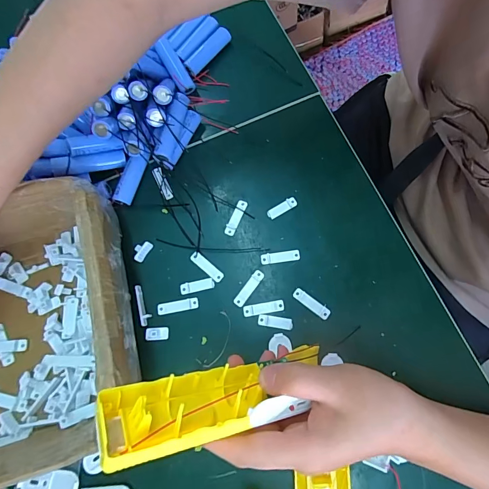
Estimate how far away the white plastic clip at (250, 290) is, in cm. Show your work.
Edges: (261, 271), (236, 305)
Actual span ≈ 4.0 cm
Apparent span = √((261 - 236)² + (305 - 271)²) = 42 px
Focal length ≈ 360 px
Distance = focal length × actual span / apparent span = 360 × 4.0 / 42 = 34.3 cm
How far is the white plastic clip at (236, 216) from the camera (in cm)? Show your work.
Edges: (245, 200), (227, 235)
Actual span ≈ 3.8 cm
Apparent span = √((245 - 227)² + (235 - 200)²) = 39 px
Distance = focal length × actual span / apparent span = 360 × 3.8 / 39 = 35.1 cm
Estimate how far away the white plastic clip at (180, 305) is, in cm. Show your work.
Edges: (157, 310), (198, 302)
Actual span ≈ 3.9 cm
Apparent span = √((198 - 157)² + (310 - 302)²) = 42 px
Distance = focal length × actual span / apparent span = 360 × 3.9 / 42 = 33.4 cm
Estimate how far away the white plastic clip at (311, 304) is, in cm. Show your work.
Edges: (293, 291), (329, 316)
Actual span ≈ 4.0 cm
Apparent span = √((329 - 293)² + (316 - 291)²) = 44 px
Distance = focal length × actual span / apparent span = 360 × 4.0 / 44 = 32.7 cm
